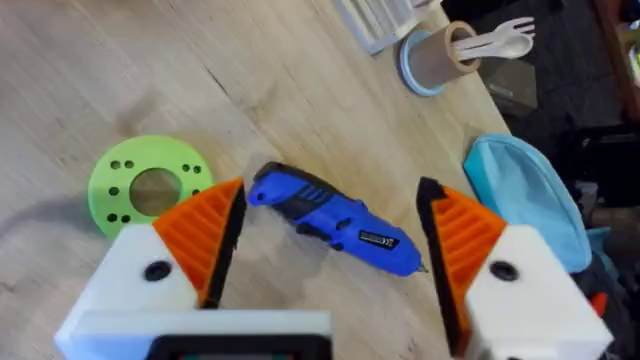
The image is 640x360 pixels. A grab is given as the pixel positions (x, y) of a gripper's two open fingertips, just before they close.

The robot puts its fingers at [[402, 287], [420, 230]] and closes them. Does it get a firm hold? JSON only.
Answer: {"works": false, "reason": "slips"}

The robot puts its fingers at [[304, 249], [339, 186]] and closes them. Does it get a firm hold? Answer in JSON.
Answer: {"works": true}

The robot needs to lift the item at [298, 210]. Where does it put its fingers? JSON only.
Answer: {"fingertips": [[321, 255], [347, 187]]}

